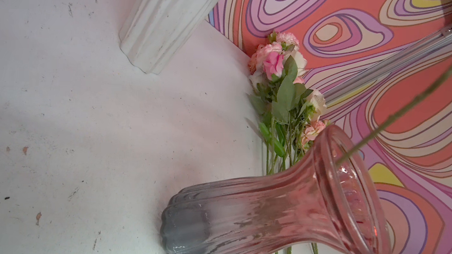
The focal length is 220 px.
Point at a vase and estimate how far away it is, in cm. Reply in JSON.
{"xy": [232, 221], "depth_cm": 20.1}
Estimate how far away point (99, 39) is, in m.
0.309
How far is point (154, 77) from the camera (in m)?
0.356
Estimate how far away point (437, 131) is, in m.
0.608
